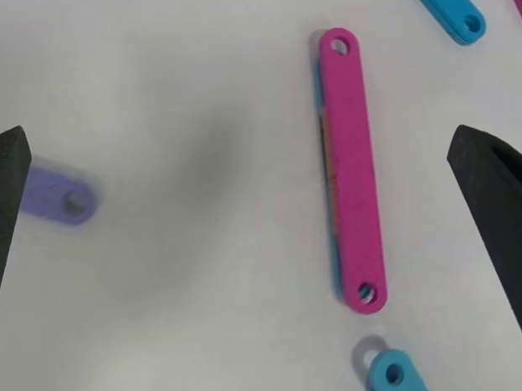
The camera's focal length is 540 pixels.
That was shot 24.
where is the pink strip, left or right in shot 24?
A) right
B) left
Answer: A
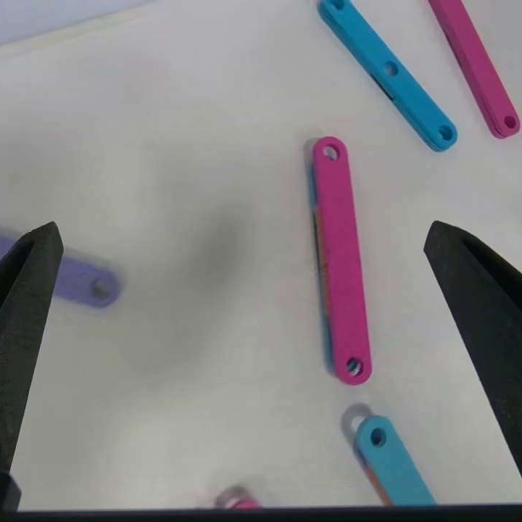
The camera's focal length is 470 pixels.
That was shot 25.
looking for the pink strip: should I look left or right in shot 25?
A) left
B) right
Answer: B
